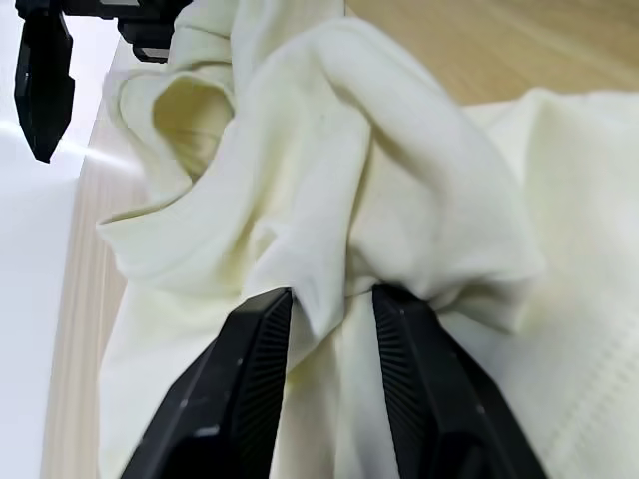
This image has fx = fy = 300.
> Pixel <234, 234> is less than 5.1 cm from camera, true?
no
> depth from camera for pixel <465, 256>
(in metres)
Depth: 0.069 m.
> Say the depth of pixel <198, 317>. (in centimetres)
Maybe 13.2 cm.
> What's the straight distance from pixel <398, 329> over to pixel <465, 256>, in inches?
It comes to 0.9 in.
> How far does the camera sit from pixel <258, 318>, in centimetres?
It's 7.1 cm away.
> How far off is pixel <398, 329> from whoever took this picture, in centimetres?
Its depth is about 6.6 cm.
